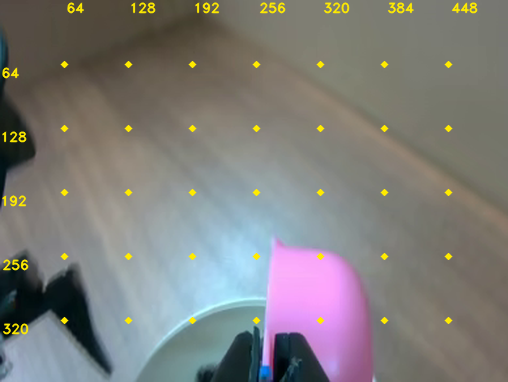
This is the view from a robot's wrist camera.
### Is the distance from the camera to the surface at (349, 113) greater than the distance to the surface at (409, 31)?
yes

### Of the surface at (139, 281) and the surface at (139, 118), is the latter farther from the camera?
yes

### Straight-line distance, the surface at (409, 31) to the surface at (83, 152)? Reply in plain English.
approx 18.8 inches

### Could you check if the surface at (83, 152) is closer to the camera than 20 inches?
no

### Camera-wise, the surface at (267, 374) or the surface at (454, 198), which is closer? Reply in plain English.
That would be the surface at (267, 374).

